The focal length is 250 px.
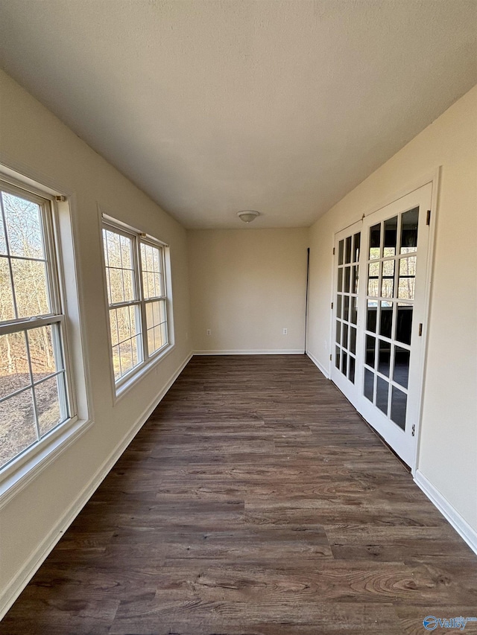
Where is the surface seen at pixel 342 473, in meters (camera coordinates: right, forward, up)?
(0.79, 1.88, -1.19)

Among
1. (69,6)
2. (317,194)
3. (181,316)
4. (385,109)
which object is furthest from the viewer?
(181,316)

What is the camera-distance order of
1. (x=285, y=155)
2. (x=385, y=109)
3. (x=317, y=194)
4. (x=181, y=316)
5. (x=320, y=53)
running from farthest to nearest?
(x=181, y=316) > (x=317, y=194) > (x=285, y=155) > (x=385, y=109) > (x=320, y=53)

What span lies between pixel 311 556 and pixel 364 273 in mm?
2272

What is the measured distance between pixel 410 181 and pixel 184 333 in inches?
147

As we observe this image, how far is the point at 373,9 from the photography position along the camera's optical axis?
93 cm

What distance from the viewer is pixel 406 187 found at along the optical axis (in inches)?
73.3

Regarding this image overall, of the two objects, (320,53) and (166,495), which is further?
(166,495)

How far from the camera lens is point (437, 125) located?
1.56 metres

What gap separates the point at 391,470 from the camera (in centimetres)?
191

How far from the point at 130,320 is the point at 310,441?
213 cm

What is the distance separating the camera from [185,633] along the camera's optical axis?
1027 millimetres

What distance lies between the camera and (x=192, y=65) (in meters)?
1.16

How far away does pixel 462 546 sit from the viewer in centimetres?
136

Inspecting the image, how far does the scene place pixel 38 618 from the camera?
42.5 inches

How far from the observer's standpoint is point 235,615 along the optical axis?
42.6 inches

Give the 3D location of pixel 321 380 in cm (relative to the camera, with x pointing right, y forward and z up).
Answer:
(122, 366, -93)

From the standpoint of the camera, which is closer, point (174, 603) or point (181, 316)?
point (174, 603)

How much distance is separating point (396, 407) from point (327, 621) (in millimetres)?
1494

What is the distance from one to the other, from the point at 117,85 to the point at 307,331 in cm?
443

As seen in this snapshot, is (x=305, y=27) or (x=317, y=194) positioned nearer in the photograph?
(x=305, y=27)

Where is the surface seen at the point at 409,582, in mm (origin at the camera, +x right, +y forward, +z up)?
(822, 1194, -1276)

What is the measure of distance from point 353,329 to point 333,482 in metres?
1.62
